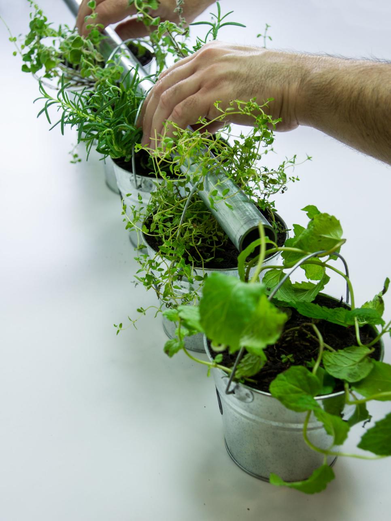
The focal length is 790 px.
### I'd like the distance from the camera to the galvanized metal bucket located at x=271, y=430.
52.6 cm.

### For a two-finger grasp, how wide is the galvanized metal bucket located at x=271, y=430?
12.7 cm.

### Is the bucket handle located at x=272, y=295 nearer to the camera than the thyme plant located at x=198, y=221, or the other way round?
The bucket handle.

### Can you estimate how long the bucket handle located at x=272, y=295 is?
10.8 cm.

